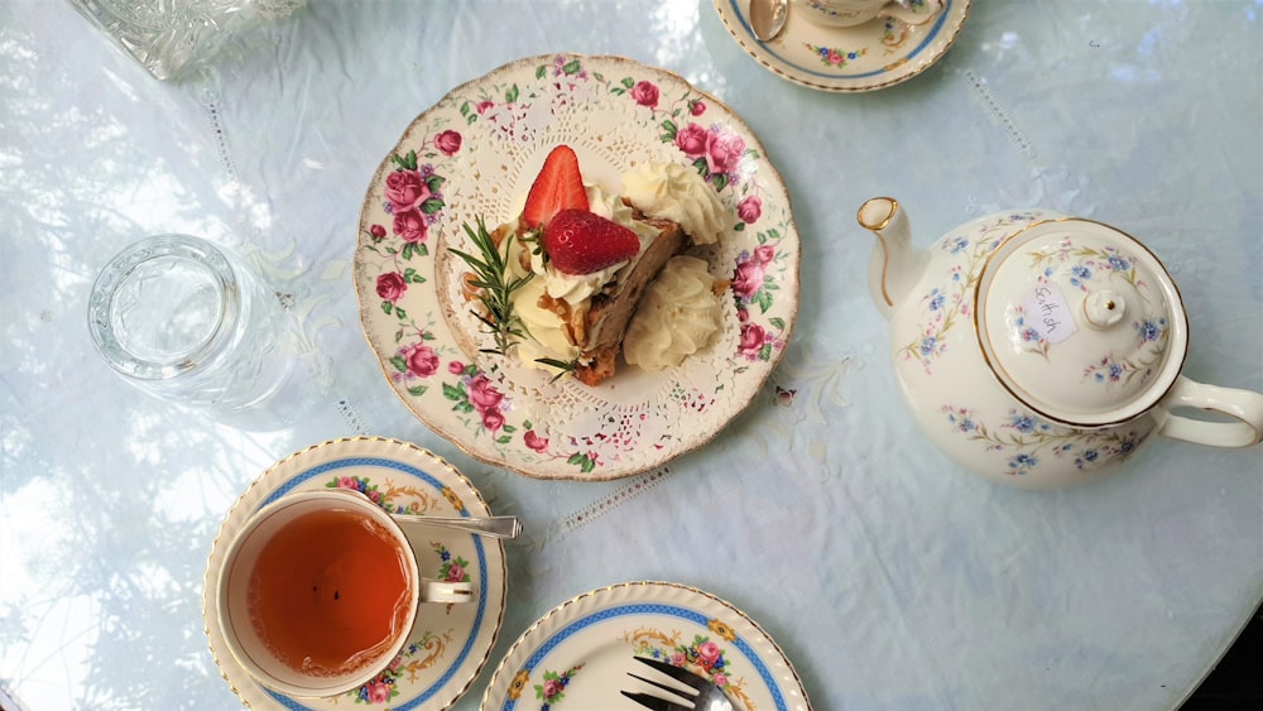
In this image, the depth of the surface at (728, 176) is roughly 19 inches.
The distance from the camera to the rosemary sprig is 18 inches.
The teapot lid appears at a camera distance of 14 inches.
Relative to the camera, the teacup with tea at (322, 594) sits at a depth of 17 inches.
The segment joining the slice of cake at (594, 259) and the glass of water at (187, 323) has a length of 8 inches.
